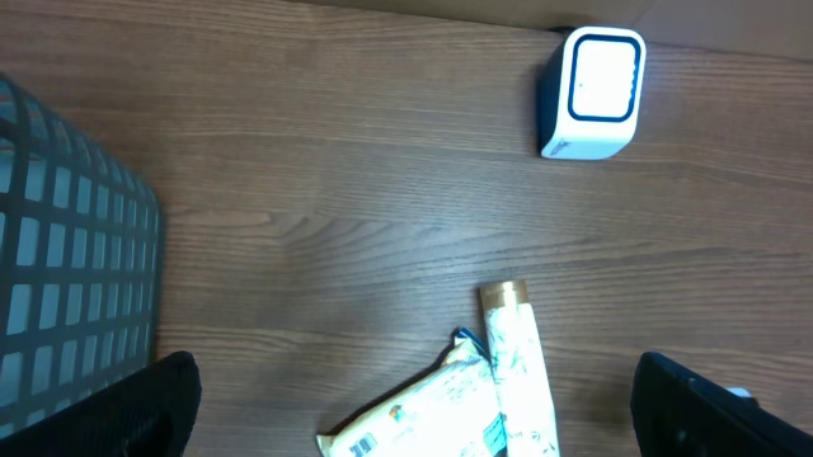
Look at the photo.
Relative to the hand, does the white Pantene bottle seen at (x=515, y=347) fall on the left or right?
right
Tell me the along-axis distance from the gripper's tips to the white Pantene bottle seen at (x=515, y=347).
around 9.6 in
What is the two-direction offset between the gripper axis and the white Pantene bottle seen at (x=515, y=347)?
4.1 in right, 8.3 in down
